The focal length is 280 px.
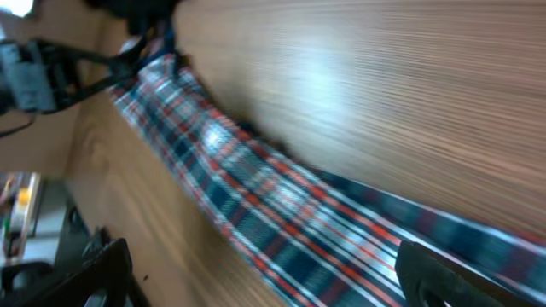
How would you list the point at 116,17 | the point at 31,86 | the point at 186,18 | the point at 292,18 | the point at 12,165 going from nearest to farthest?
the point at 31,86 < the point at 292,18 < the point at 186,18 < the point at 116,17 < the point at 12,165

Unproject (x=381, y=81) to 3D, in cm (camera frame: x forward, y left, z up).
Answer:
(22.8, -9.2, 5.9)

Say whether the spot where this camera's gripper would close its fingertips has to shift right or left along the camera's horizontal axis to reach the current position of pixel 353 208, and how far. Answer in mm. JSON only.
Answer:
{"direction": "right", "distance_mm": 64}

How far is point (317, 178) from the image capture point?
236 mm

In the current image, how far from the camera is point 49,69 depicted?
0.815 ft

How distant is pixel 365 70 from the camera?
9.42 inches

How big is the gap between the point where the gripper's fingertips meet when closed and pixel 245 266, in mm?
229

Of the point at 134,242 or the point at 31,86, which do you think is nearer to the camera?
the point at 31,86

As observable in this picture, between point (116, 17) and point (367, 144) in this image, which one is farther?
point (116, 17)

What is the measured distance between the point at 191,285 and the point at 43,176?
754mm

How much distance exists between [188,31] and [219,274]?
37.2cm

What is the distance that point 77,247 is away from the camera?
7.392ft

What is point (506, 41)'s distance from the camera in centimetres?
17.8

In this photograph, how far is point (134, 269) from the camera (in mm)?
474

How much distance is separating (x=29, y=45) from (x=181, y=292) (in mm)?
327

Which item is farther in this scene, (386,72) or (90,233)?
(90,233)

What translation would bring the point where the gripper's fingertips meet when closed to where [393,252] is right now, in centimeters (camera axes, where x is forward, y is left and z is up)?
(9.4, -8.5, -3.4)

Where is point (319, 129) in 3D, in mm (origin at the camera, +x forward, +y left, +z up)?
(262, -47, 22)

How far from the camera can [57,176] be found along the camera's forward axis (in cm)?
85.2

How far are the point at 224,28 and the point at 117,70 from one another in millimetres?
164

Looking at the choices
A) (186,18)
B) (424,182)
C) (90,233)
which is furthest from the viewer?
(90,233)

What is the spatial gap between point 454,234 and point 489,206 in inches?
1.09

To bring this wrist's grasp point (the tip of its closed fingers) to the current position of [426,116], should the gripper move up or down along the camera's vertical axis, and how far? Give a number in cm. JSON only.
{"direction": "up", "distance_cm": 6.2}

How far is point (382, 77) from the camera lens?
0.228 meters

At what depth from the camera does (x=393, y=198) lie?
205 millimetres

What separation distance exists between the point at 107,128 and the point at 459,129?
677 mm

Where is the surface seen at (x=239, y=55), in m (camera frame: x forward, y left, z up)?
(0.355, 0.040, 0.125)
